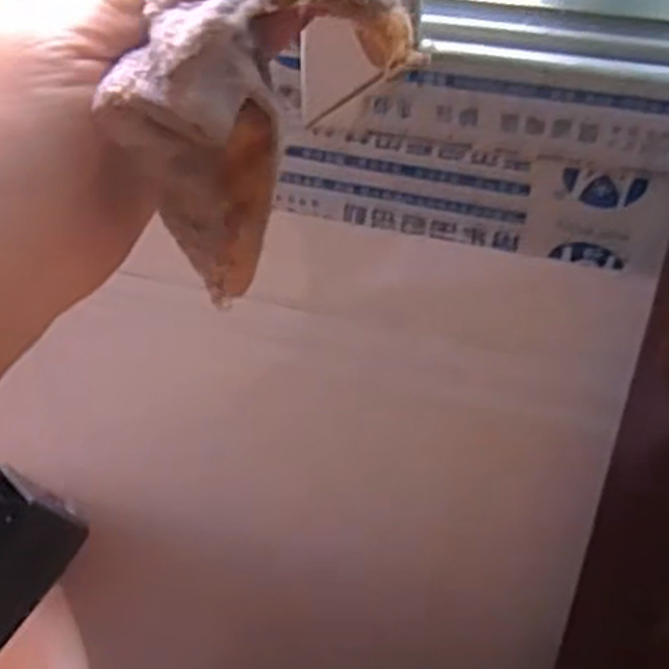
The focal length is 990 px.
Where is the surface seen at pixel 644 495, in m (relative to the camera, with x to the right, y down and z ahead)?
(0.100, 0.050, 0.349)

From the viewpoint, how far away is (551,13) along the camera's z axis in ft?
1.120

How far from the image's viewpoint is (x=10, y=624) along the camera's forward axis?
0.963 feet

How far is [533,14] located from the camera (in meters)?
0.343

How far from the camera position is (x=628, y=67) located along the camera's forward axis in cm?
31.9

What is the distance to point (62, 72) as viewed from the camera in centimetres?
24.9

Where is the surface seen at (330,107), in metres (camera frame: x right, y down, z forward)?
(-0.002, -0.084, 0.358)

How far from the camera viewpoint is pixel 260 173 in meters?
0.282

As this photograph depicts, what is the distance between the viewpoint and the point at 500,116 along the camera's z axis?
1.121ft

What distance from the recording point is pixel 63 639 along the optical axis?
1.842 feet

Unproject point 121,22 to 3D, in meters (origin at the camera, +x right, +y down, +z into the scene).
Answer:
(-0.059, -0.086, 0.260)

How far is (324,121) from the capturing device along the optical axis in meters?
0.366
